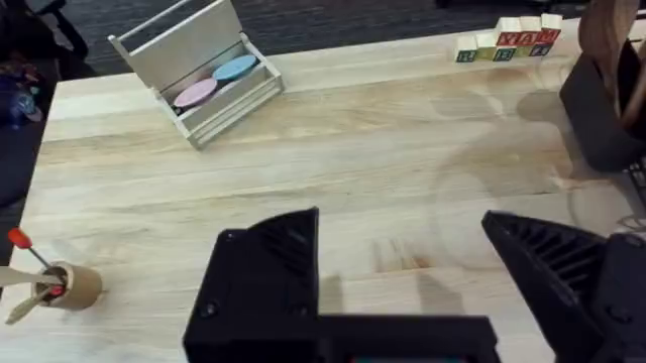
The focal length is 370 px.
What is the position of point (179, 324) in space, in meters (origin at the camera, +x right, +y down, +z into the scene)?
(-0.194, 0.192, 0.507)

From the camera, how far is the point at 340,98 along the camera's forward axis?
24.65 inches

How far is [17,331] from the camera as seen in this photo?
523mm

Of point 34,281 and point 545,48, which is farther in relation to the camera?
point 545,48

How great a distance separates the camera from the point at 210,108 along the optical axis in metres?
0.60

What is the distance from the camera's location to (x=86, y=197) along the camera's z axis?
599 millimetres

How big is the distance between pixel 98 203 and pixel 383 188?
0.46 metres

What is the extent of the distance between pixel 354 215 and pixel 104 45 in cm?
191.3

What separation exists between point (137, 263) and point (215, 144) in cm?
21.9

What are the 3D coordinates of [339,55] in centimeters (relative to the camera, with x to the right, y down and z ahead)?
(3.5, -23.3, 66.2)

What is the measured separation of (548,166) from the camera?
0.54m

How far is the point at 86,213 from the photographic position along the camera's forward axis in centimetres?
58.7

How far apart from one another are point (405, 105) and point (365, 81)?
0.271 feet

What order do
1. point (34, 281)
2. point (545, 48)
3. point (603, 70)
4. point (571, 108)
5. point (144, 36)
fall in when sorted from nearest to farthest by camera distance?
point (603, 70)
point (34, 281)
point (571, 108)
point (545, 48)
point (144, 36)

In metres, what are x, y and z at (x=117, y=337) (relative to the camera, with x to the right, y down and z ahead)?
(-0.280, 0.210, 0.508)

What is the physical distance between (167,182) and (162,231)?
8.3 cm

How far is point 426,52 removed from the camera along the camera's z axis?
64.6cm

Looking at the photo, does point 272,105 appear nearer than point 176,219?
No

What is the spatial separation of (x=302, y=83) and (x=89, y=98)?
0.40 meters

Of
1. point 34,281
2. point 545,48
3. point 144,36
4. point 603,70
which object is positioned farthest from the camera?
point 144,36

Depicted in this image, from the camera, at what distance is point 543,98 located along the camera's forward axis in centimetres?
58.9

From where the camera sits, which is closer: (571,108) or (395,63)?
(571,108)

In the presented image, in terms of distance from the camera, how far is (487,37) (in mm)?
607
